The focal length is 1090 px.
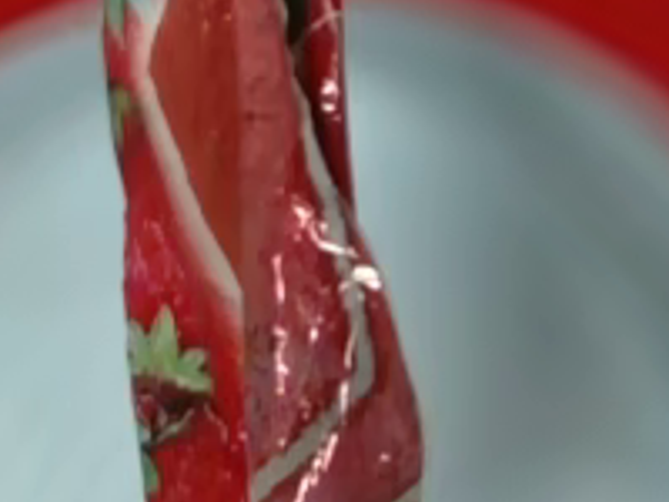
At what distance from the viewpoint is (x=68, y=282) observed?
0.151 metres

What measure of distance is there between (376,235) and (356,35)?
1.13 inches

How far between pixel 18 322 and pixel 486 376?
68mm

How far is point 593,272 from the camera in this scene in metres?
0.164

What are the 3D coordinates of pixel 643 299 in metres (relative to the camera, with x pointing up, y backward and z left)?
(-0.008, -0.164, -0.046)

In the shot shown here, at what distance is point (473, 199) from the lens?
16.1cm

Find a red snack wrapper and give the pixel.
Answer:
(269, 329)

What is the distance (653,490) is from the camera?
0.165 metres

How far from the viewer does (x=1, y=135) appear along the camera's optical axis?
149 mm

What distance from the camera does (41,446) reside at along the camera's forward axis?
149 millimetres

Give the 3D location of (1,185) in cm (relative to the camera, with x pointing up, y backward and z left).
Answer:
(0.9, -14.9, 4.6)

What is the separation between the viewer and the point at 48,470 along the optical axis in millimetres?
149

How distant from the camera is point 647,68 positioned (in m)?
0.169

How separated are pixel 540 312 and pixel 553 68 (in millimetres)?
36

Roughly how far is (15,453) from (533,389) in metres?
0.076
